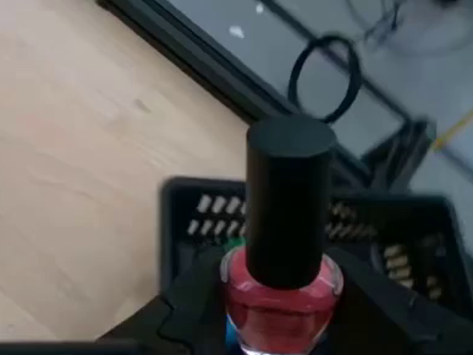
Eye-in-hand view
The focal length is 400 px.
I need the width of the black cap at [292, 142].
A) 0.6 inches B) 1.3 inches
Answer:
A
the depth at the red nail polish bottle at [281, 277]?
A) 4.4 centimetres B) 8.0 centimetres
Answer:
B
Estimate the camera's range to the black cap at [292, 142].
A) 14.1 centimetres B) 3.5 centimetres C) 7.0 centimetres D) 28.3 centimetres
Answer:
C
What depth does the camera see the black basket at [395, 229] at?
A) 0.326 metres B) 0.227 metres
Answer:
B
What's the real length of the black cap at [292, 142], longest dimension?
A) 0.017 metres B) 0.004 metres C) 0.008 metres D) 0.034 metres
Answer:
D
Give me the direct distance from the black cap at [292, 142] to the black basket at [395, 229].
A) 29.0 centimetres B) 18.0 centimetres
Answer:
B
